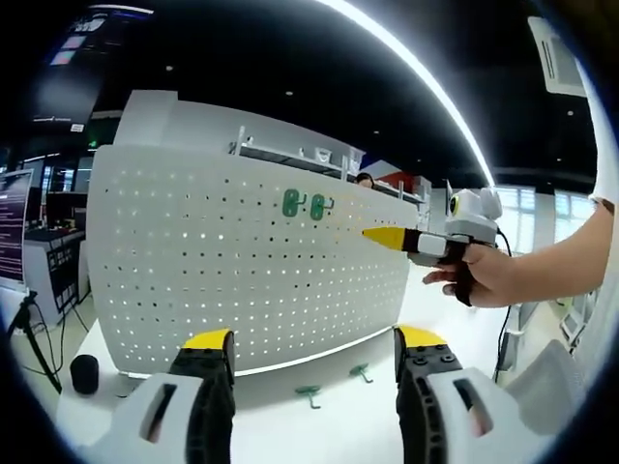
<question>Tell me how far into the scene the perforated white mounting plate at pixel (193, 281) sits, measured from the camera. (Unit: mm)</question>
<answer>248 mm</answer>
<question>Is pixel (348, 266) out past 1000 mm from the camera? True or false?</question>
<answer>False</answer>
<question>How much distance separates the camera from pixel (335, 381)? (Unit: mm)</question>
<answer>316 mm</answer>
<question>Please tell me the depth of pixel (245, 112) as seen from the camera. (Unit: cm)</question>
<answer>249.7 cm</answer>
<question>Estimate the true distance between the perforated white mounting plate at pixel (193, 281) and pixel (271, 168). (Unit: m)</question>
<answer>0.199 m</answer>
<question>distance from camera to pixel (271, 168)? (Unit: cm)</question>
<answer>28.9 cm</answer>
